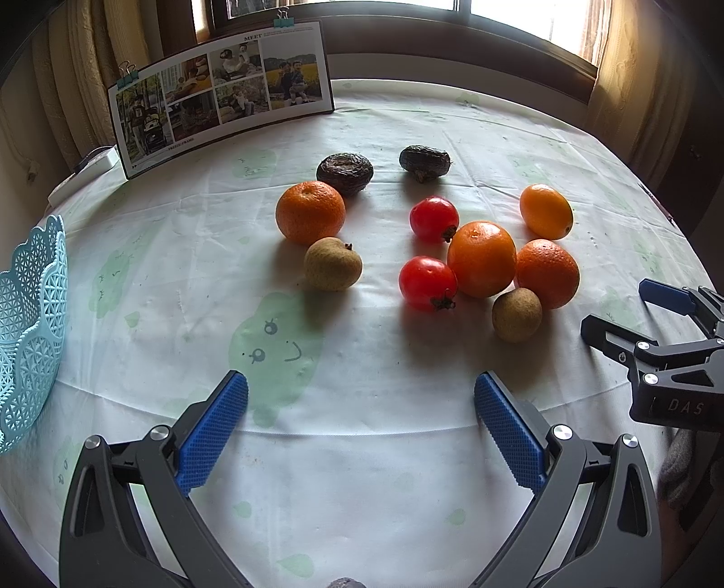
### Tell me the distance between the camera and the photo board located at (222, 91). Give it in centimeters. Digits only.
23.9

### What is the distance between the camera and the spot at (254, 86)? Give it in centimeters. Digits only.
25.1

### Which one is deeper in the image, the red tomato located at (428, 283) or the tangerine located at (310, 211)?
tangerine

### Find the depth of the large orange located at (482, 259). Give it in centimeters. Digits only.
11.6

### For the brown longan-like fruit located at (517, 315) and the spot at (555, 211), which is farther from the camera?
spot at (555, 211)

### How far do you reckon the large orange located at (482, 259) is from the photo board located at (222, 91)? Give it in centimeters. Digits only.
34.5

### quick q: the round bench located at (362, 475) under 13 centimeters from the cam? Return a boolean.
true

### How far does the spot at (397, 341) sit from the round bench located at (362, 475)? Give it in centimeters. Digits only.
6.1

